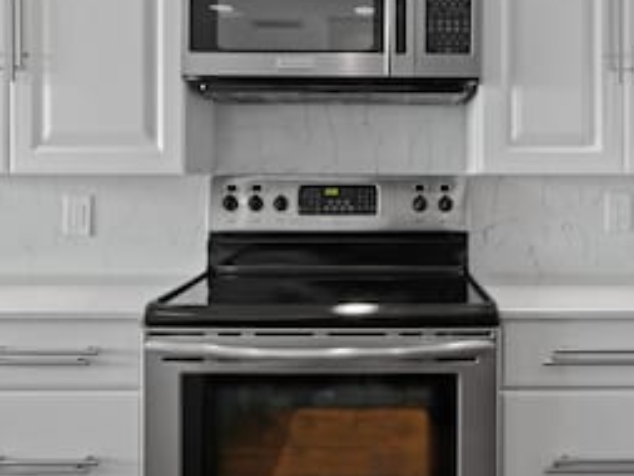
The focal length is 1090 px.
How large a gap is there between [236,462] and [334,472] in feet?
0.69

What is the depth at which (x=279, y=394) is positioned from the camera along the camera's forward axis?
233 centimetres

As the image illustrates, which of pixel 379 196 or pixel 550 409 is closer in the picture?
pixel 550 409

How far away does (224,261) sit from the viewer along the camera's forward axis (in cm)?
303

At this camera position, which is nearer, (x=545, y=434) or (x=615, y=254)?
(x=545, y=434)

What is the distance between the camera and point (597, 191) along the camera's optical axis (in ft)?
10.1

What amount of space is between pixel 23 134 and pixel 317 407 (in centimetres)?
106

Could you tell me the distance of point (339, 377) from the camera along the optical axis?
2.32 m

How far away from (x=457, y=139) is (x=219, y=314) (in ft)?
3.45

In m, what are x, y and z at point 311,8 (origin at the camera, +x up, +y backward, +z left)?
(0.56, -2.67, 0.01)

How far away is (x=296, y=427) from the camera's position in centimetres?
233

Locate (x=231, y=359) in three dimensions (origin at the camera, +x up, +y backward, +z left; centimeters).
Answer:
(-26, -231, 18)

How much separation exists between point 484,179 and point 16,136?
4.20 feet

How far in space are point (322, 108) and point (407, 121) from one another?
244 mm

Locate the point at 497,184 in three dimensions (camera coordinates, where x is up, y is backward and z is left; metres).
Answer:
(0.15, -3.09, -0.52)

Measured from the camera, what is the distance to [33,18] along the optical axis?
2746 millimetres

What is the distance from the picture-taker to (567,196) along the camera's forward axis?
309 cm

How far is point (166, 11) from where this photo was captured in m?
2.73

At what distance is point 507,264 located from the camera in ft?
10.1

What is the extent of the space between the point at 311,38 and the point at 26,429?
1.13 metres
